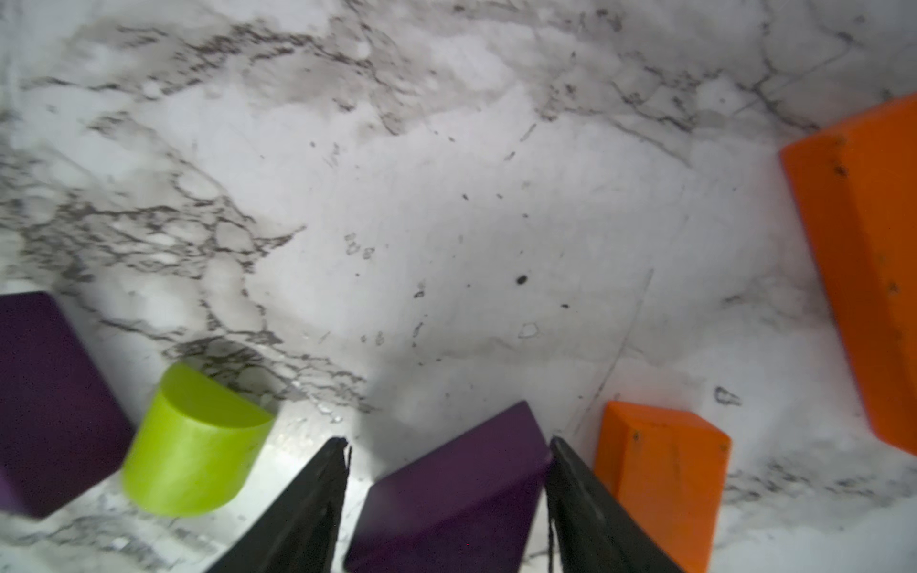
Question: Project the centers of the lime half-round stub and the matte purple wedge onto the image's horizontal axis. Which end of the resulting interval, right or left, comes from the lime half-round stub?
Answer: left

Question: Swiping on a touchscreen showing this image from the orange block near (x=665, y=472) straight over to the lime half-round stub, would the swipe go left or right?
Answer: left

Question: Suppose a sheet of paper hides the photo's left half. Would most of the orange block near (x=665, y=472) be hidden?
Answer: no

